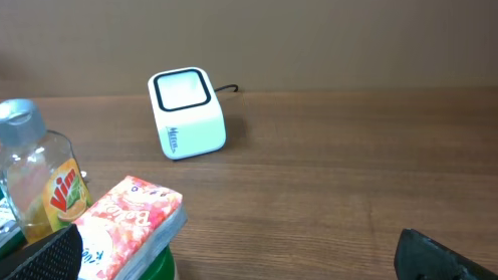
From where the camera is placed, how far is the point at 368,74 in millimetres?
582

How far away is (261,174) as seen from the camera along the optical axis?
0.404 meters

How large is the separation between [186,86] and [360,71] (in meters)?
0.316

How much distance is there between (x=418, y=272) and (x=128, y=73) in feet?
2.101

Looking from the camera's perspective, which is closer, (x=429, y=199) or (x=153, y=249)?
(x=153, y=249)

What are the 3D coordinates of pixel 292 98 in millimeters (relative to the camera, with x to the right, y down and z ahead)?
(78, -76, 584)

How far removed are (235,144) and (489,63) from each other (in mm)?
450

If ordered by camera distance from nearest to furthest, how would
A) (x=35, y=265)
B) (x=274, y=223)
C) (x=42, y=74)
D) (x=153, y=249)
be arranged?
(x=35, y=265) → (x=153, y=249) → (x=274, y=223) → (x=42, y=74)

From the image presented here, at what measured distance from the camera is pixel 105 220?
0.191 meters

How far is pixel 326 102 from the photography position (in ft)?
1.830

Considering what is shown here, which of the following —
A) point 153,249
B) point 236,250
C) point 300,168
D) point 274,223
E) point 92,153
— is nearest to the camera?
point 153,249

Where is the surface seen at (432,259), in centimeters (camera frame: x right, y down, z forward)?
(4.4, 2.9, 8.1)

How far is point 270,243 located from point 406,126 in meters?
0.288

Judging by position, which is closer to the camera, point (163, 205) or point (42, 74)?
point (163, 205)

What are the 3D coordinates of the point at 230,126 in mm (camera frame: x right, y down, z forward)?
(-30, -23, 513)

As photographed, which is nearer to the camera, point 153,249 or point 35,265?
point 35,265

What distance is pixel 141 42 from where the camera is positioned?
1.953 feet

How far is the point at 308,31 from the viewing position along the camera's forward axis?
552 millimetres

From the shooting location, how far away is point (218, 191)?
0.380 m

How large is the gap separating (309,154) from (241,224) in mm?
144

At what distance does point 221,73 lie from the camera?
0.612 meters

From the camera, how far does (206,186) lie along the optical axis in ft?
1.287

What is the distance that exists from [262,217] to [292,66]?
33.3 cm
